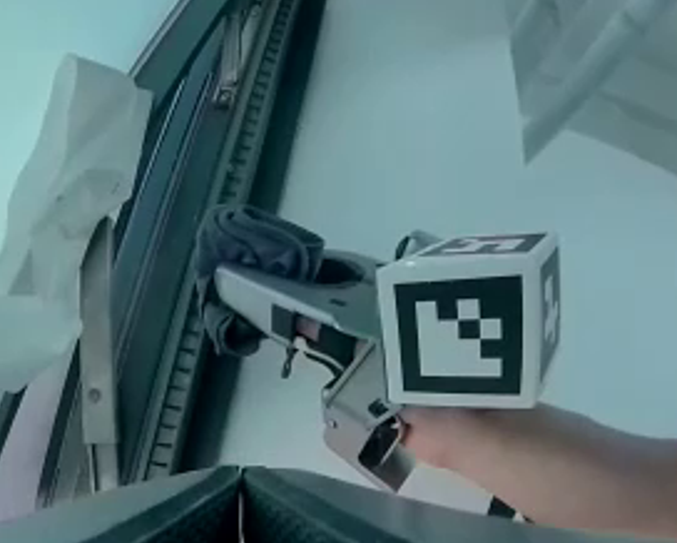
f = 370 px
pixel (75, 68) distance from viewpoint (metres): 0.227
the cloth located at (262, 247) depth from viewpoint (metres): 0.235
